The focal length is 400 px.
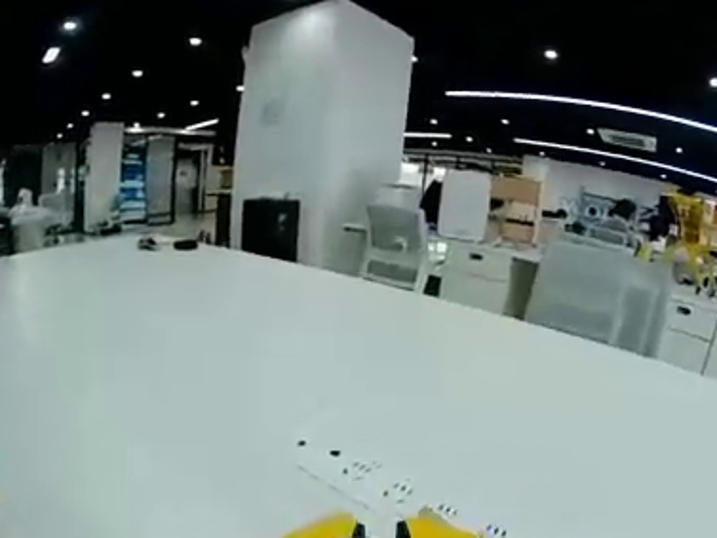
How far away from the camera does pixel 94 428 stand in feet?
1.04

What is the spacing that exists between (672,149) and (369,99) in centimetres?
482.2

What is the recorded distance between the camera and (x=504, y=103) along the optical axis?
498.9cm

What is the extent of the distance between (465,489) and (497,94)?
5380 mm

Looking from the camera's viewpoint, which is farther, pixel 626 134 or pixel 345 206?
pixel 626 134

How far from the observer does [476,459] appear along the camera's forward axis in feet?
1.10

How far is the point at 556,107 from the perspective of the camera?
469.1cm

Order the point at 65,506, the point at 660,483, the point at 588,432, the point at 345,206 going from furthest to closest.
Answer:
1. the point at 345,206
2. the point at 588,432
3. the point at 660,483
4. the point at 65,506

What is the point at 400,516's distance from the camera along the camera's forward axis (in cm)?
26.1

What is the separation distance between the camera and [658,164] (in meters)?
4.70

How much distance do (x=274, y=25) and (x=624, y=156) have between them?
495.5 centimetres

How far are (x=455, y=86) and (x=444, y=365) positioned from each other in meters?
5.36

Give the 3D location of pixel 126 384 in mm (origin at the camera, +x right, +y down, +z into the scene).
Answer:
(-282, 129, 413)

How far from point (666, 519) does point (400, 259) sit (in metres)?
2.38

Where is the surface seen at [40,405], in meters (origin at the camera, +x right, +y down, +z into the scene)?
(-0.369, 0.139, 0.335)

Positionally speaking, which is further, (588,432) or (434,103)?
(434,103)

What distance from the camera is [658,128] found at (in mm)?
4175

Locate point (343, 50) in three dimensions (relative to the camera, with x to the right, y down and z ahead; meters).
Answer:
(-0.130, -1.664, 2.723)

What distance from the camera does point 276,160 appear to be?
9.974ft

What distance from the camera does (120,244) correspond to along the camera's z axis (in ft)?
4.84

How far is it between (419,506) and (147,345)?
0.46 metres

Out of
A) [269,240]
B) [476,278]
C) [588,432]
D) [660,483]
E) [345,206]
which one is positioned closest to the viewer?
[660,483]
